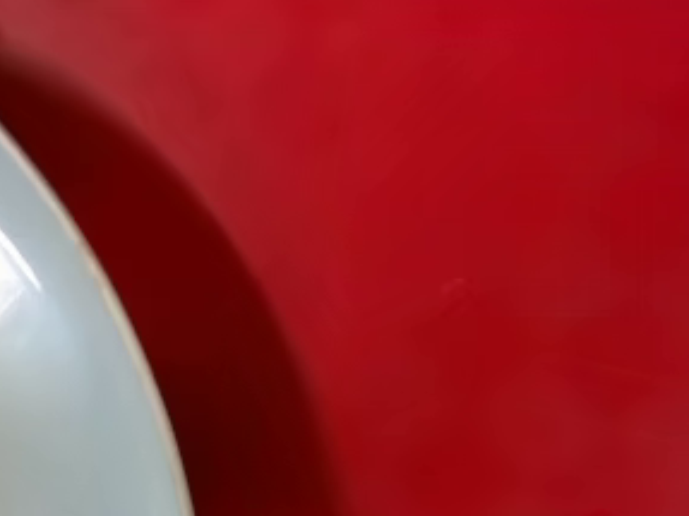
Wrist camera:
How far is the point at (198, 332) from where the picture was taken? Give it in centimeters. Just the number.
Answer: 10.7
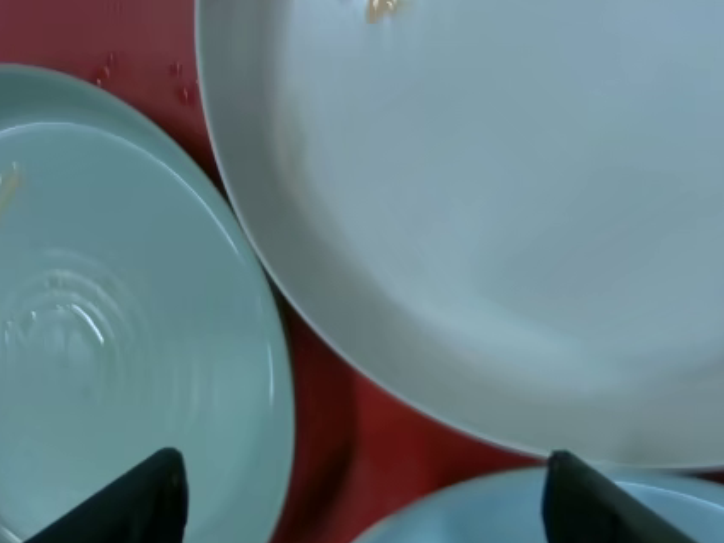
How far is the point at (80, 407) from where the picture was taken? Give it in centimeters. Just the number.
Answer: 19.0
